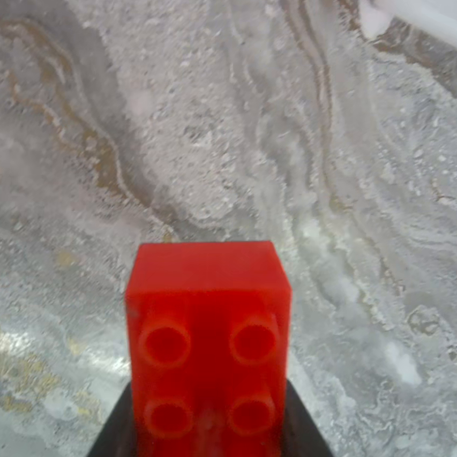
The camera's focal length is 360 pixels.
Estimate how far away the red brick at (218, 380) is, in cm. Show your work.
True span ≈ 3.1 cm
Endpoints: (131, 380), (286, 380)
Apparent span = 286 − 131 = 155 px
Depth = focal length × true span ÷ apparent span = 360 × 3.1 ÷ 155 = 7.2 cm
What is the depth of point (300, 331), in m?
0.193
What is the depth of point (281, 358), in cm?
7.3
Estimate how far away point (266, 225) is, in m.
0.184
